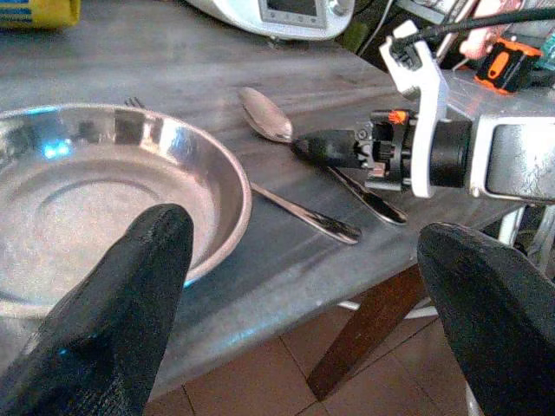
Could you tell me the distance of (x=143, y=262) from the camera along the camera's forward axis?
0.231 feet

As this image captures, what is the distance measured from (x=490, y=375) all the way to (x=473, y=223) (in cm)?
28.0

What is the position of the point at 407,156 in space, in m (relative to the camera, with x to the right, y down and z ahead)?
(0.092, -0.037, 0.256)

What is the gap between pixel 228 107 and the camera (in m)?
0.360

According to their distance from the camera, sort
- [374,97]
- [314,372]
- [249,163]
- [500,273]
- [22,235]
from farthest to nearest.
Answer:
[314,372], [374,97], [249,163], [22,235], [500,273]

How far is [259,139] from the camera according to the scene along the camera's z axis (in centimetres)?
32.9

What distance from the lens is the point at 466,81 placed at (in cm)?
74.5

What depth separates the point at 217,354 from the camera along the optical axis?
177mm

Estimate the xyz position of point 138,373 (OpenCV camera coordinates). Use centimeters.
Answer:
(-2.8, 3.3, 6.8)

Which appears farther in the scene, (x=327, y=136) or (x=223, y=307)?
(x=327, y=136)

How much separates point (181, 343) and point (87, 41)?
0.380 m

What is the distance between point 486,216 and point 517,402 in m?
0.310

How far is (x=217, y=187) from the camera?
0.243m

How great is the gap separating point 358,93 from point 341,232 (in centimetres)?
30.2

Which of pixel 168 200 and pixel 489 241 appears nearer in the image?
pixel 489 241

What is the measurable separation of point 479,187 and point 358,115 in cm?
23.0

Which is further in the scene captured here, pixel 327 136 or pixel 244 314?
pixel 327 136

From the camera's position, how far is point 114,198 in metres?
0.221

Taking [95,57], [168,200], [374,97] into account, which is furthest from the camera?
[374,97]

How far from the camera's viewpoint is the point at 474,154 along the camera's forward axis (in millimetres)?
227

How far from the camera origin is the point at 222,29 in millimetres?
544

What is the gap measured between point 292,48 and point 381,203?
0.375 metres

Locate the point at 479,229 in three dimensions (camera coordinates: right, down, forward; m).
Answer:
(0.183, 0.021, 0.321)
